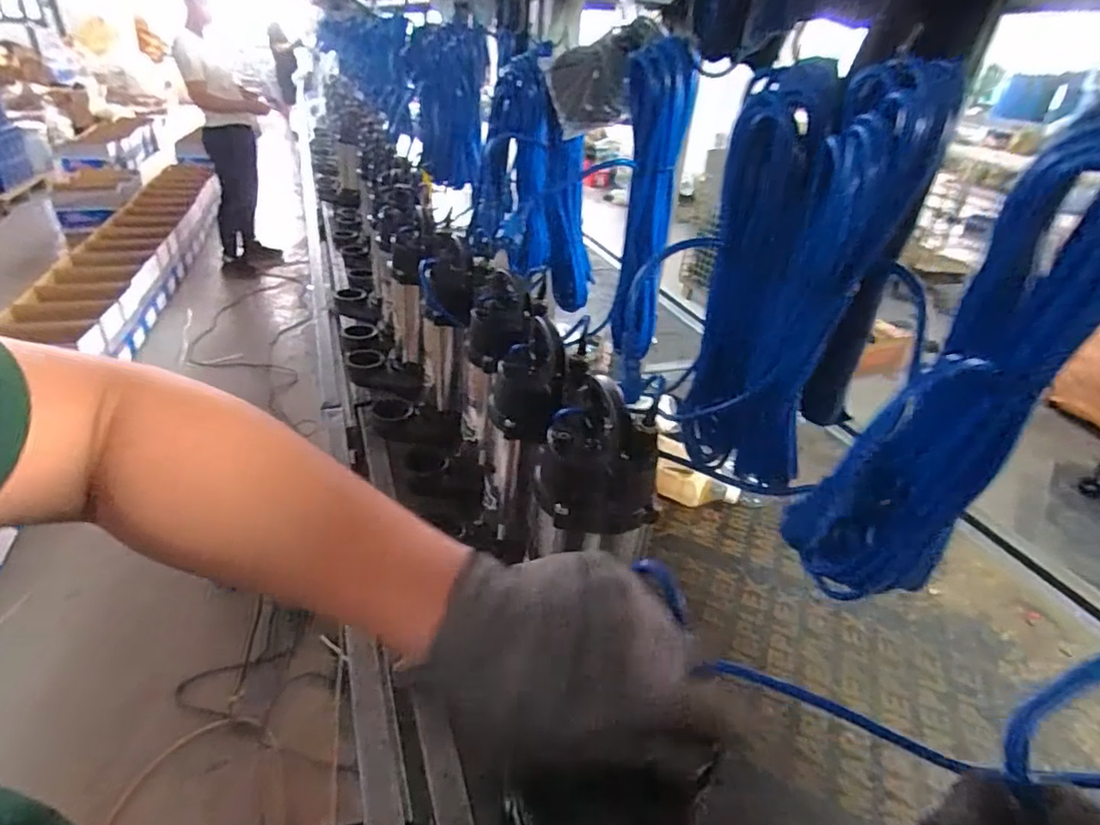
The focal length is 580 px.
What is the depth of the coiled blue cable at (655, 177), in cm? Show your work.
Edges: (665, 36), (643, 358)
Physical size ≈ 39.1 cm
Apparent size = sqrt((665 - 643)^2 + (358 - 36)^2) = 323 px
Depth = focal length * physical size / apparent size = 580 * 39.1 / 323 = 70.2 cm
